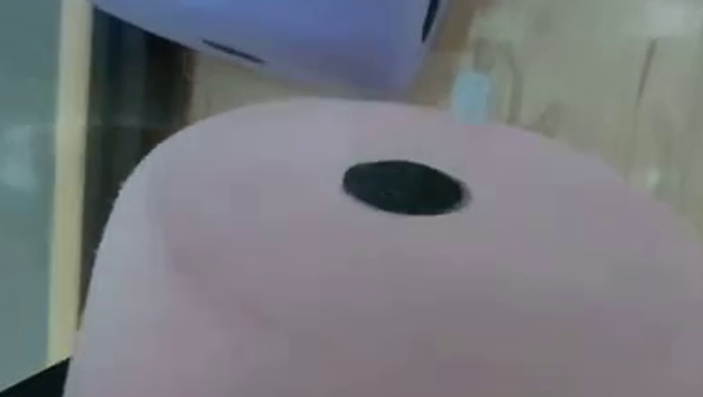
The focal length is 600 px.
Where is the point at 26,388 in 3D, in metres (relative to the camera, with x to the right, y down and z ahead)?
(-0.044, 0.025, 0.075)

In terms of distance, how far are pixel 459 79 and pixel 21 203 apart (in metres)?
0.159

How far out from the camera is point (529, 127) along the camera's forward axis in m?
0.170

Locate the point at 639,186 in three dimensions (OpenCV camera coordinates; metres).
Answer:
(0.077, -0.003, 0.164)

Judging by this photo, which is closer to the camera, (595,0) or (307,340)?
(307,340)

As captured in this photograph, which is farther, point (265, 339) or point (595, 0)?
point (595, 0)

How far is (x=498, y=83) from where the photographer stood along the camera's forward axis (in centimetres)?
17.2

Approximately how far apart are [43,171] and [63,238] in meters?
0.036

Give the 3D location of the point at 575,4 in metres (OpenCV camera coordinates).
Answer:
(0.060, -0.052, 0.167)

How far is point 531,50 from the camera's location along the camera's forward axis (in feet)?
0.557

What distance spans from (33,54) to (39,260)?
2.86 inches

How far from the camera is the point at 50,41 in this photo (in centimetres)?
20.6

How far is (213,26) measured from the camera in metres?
0.117

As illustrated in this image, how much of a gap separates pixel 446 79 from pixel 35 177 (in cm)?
14.6

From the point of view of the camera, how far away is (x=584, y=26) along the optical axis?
6.58 inches

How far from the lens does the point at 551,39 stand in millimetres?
169

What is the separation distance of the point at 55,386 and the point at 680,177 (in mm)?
157

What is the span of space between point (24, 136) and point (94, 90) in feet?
0.164

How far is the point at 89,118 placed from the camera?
0.180 meters

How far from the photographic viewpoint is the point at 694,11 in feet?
0.530
